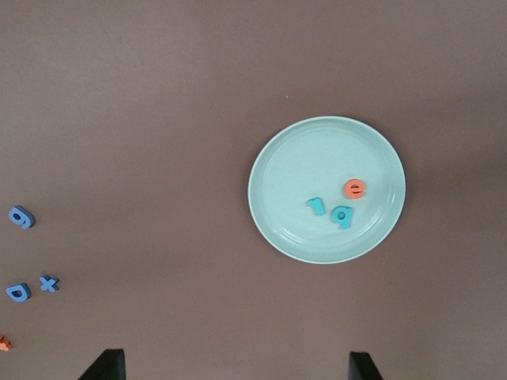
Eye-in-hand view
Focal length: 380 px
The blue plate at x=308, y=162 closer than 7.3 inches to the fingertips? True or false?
False.
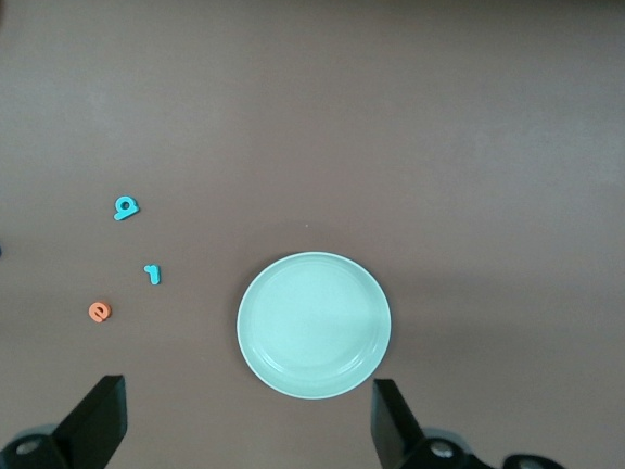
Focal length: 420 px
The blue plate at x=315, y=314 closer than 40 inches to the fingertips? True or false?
True.
